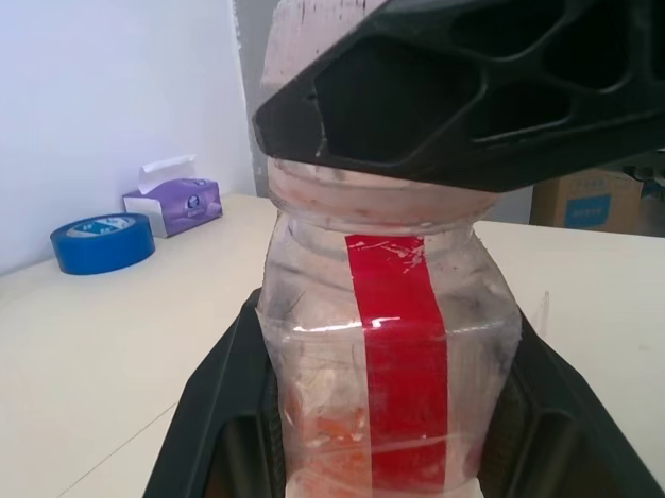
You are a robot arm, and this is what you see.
Question: Which one is less deep in the scene, pixel column 402, row 414 or pixel column 234, row 46?
Answer: pixel column 402, row 414

Question: What's the distance to pixel column 263, row 450 from the camera position? [inches] Leave out the unit.
Answer: 2.4

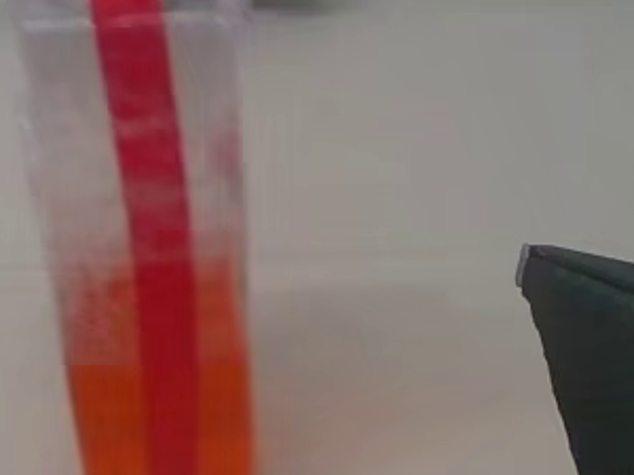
Question: Which one is less deep in the scene, the drink @ column 161, row 440 or pixel column 113, row 85?
Answer: pixel column 113, row 85

Question: What's the distance to pixel column 603, row 281 from the camera position? [inches] Leave out the unit.
Answer: 3.5

